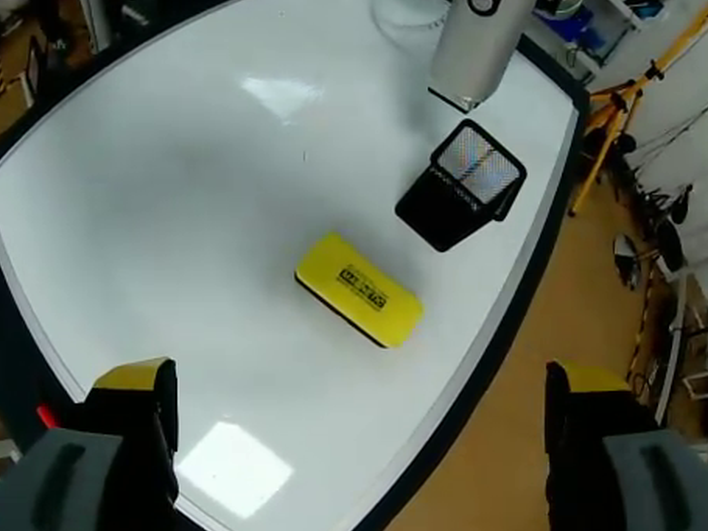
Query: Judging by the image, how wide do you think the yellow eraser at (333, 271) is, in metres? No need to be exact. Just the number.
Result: 0.05
